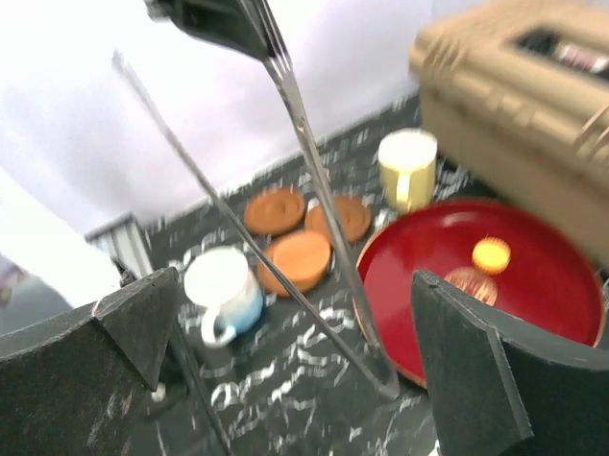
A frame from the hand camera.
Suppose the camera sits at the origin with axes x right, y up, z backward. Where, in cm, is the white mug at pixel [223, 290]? -11.5, -7.8, -53.4
